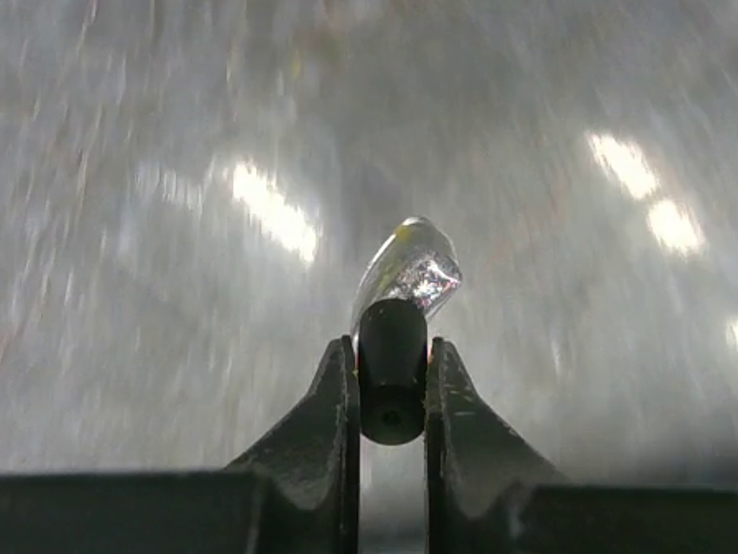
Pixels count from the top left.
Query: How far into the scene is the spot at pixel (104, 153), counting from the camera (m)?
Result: The camera is 0.202 meters from the spot at pixel (104, 153).
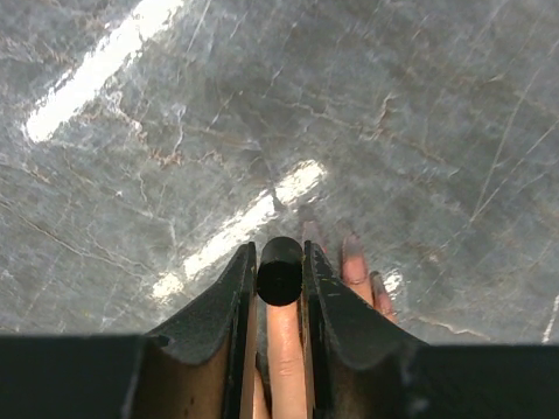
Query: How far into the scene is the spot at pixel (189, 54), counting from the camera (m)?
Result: The camera is 0.178 meters from the spot at pixel (189, 54).
